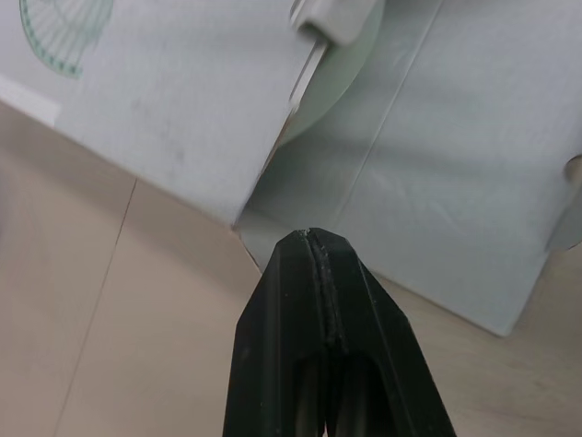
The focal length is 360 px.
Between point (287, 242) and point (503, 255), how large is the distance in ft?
0.373

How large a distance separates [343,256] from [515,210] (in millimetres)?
116

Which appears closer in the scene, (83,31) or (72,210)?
(83,31)

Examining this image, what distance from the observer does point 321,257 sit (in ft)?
0.252

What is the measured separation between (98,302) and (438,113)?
8.85 inches

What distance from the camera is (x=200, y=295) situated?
0.657 feet

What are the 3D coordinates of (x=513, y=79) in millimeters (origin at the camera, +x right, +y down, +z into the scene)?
(102, -63, 163)

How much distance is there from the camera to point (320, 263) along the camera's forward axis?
0.246ft

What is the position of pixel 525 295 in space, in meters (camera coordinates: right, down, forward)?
(0.098, 0.032, 0.150)

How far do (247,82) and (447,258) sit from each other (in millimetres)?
116

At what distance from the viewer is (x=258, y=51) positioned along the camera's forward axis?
0.101 meters

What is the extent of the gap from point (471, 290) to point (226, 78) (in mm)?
132

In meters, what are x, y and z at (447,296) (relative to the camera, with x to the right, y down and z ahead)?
(0.069, 0.034, 0.160)

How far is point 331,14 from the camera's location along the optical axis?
94 mm

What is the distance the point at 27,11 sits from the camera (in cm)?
14.9

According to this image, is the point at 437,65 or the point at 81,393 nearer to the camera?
the point at 437,65

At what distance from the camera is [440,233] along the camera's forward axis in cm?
16.4

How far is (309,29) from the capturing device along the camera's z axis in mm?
95

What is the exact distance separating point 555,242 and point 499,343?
4.8 centimetres

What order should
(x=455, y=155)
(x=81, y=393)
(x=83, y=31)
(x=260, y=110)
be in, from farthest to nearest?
1. (x=81, y=393)
2. (x=455, y=155)
3. (x=83, y=31)
4. (x=260, y=110)

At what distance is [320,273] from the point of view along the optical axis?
0.236 ft

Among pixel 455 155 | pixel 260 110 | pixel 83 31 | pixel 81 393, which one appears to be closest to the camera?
pixel 260 110

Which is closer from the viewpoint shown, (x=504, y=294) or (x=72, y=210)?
(x=504, y=294)
